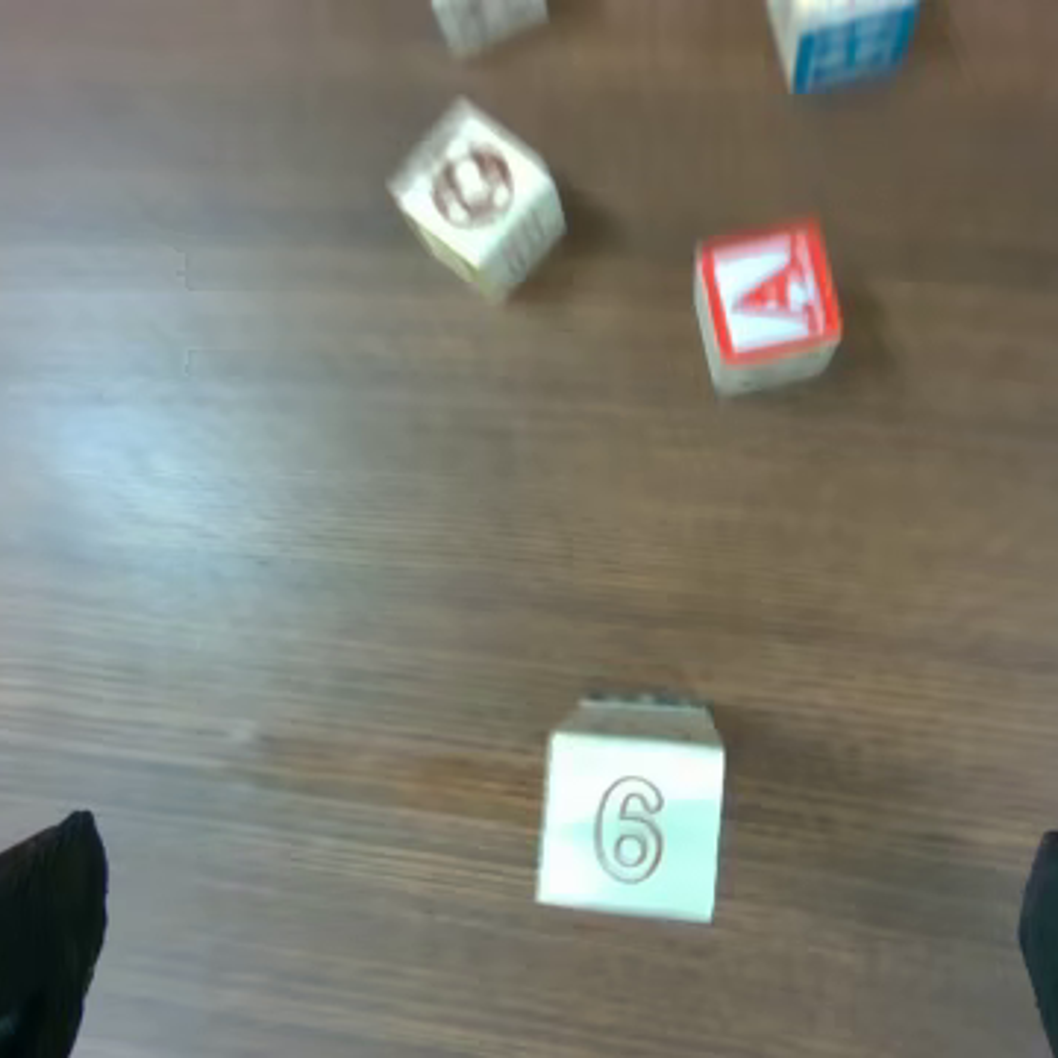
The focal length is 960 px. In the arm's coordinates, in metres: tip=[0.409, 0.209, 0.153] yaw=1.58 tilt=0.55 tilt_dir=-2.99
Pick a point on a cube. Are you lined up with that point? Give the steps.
Cube: pixel (636, 750)
Where the gripper would land: (603, 774)
Error right in the image ~ 0.006 m
Error up in the image ~ 0.005 m
Image right, in the arm's axes = (cos(yaw), sin(yaw)) = (cos(1.58), sin(1.58)) = (-0.009, 1.000)
Image up, in the arm's axes = (-sin(yaw), cos(yaw)) = (-1.000, -0.009)
Move = error right * image right + error up * image up = 0.006 * (-0.009, 1.000) + 0.005 * (-1.000, -0.009) = (-0.005, 0.006) m
New position = tip + move = (0.409, 0.209) + (-0.005, 0.006) = (0.404, 0.215) m
Distance to move = sqrt((-0.005)**2 + 0.006**2) = 0.008 m
Lined up (within 0.02 m)? 0.008 < 0.02, so yes
